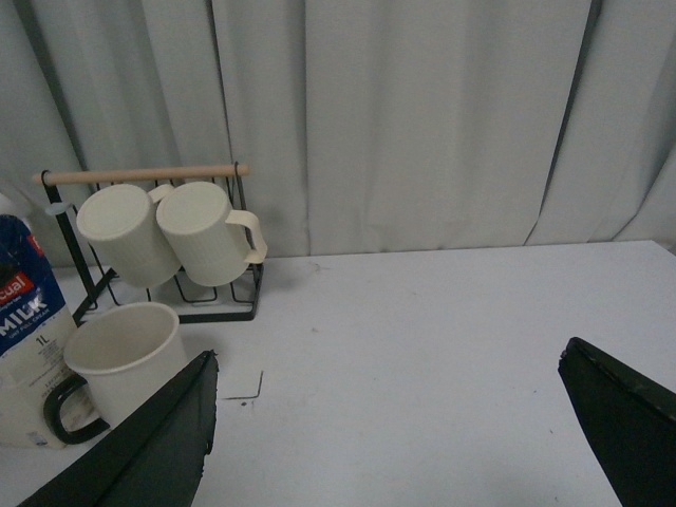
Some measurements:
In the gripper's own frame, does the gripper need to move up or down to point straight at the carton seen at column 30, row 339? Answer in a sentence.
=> In the gripper's own frame, pointing straight at the carton seen at column 30, row 339 requires the gripper to move down.
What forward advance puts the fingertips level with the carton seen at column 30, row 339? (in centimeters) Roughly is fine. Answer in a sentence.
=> The approach depth from the fingertips to the carton seen at column 30, row 339 is about 18 cm.
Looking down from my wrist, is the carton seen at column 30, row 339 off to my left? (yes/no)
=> yes
